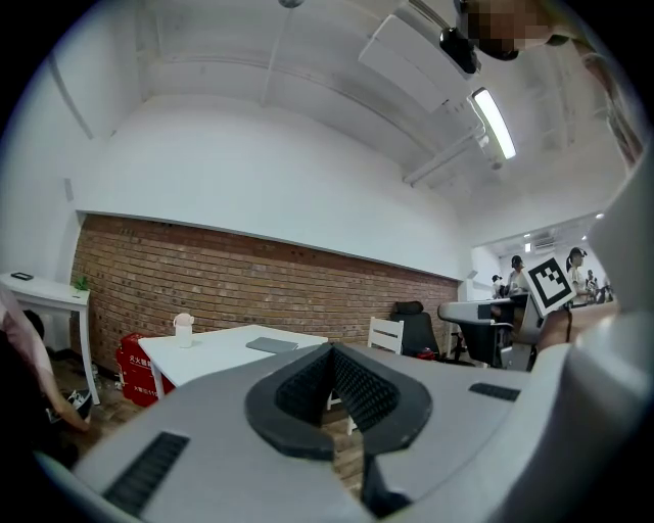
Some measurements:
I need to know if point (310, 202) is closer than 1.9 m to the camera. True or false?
True

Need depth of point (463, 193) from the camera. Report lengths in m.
Estimated at 2.473 m.

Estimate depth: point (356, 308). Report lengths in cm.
Roughly 148.1 cm.

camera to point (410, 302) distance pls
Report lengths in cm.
It's about 165.1 cm away.

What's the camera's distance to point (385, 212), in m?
About 1.720 m from the camera.

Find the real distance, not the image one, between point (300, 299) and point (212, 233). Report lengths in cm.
I'd say 91.8 cm.

